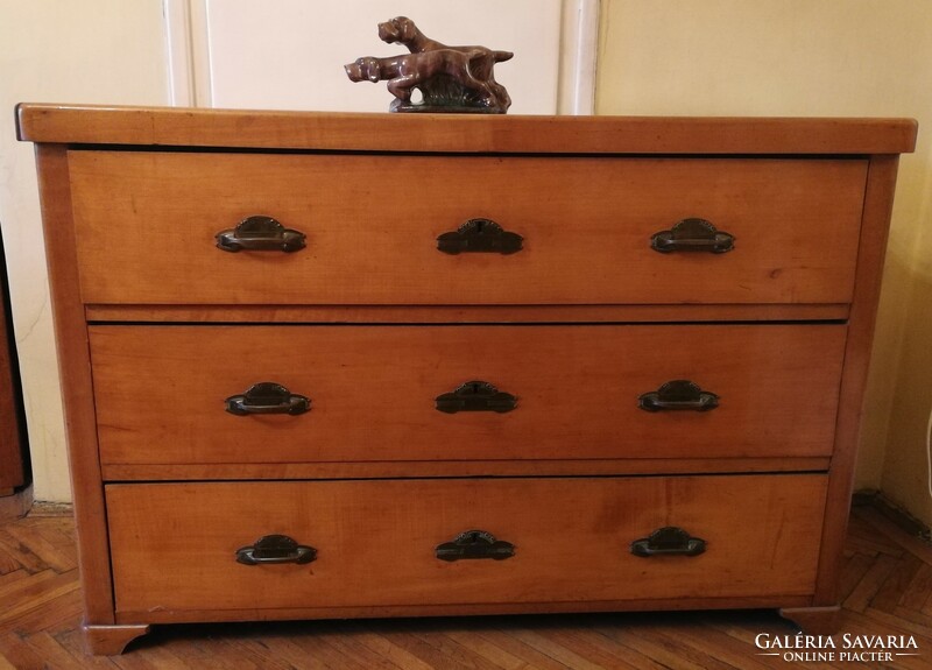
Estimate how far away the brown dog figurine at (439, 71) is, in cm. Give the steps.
Edges: (358, 58), (509, 108)
Real size: about 24.2 cm
Size in pixels = sqrt((509 - 358)^2 + (108 - 58)^2) = 159 px
Focal length: about 660 px
Distance from the camera = focal length * real size / size in pixels = 660 * 24.2 / 159 = 100.5 cm
